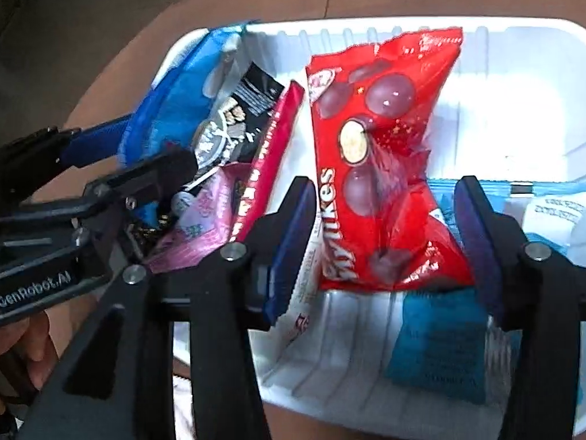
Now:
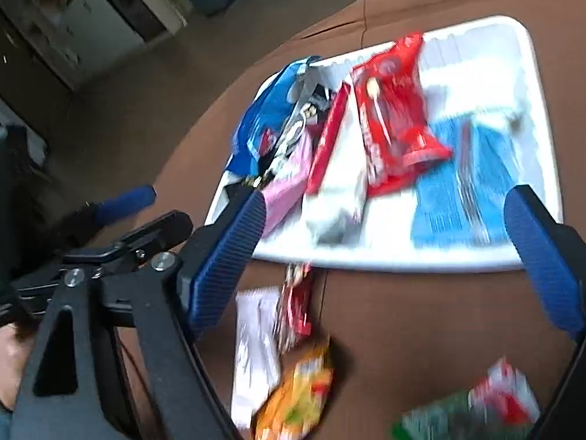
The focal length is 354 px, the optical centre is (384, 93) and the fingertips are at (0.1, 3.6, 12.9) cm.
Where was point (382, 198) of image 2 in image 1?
[343, 295]
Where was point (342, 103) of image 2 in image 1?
[287, 120]
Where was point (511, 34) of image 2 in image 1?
[581, 55]
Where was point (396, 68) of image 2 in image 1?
[401, 100]
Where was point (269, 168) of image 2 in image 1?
[170, 209]
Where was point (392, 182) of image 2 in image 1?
[364, 287]
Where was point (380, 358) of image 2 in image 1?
out of view
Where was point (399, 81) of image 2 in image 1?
[403, 126]
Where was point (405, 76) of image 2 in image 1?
[415, 114]
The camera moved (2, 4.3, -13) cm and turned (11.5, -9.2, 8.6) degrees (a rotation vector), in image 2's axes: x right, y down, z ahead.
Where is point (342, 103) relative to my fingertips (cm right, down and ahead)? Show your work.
Match in image 1: (287, 120)
Lens distortion: small
With the camera's turn undone = (287, 120) rotated by (-11.5, 9.2, -8.6) degrees = (354, 202)
Disparity in y = 202 - 103 = 99 px
Pixels from centre = 202 - 93 = 109 px
Depth = (focal length * move down - pixels from centre * move ahead) / disparity = (354 * 4.3 - 109 * (-13)) / 99 = (1522.2 - (-1417)) / 99 = 2939.2 / 99 = 29.7 cm
Right of the camera = (x - centre x) * depth / focal length = (342 - 384) * 29.7 / 354 = -3.5 cm
Down from the camera = (y - centre y) * depth / focal length = (103 - 93) * 29.7 / 354 = 0.8 cm
From the fingertips = (right, down, depth) - fingertips = (-3.5, 0.8, 29.7) - (0.1, 3.6, 12.9) = (-3.6, -2.8, 16.8) cm
Between the fingers? no
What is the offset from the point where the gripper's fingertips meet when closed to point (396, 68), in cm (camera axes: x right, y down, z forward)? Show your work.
Match in image 1: (401, 100)
Lens distortion: small
With the camera's turn undone = (401, 100) rotated by (-11.5, 9.2, -8.6) degrees = (466, 166)
Disparity in y = 166 - 68 = 98 px
Pixels from centre = 166 - 93 = 73 px
Depth = (focal length * move down - pixels from centre * move ahead) / disparity = (354 * 4.3 - 73 * (-13)) / 98 = (1522.2 - (-949)) / 98 = 2471.2 / 98 = 25.2 cm
Right of the camera = (x - centre x) * depth / focal length = (396 - 384) * 25.2 / 354 = 0.9 cm
Down from the camera = (y - centre y) * depth / focal length = (68 - 93) * 25.2 / 354 = -1.8 cm
From the fingertips = (right, down, depth) - fingertips = (0.9, -1.8, 25.2) - (0.1, 3.6, 12.9) = (0.8, -5.4, 12.3) cm
Between the fingers? no
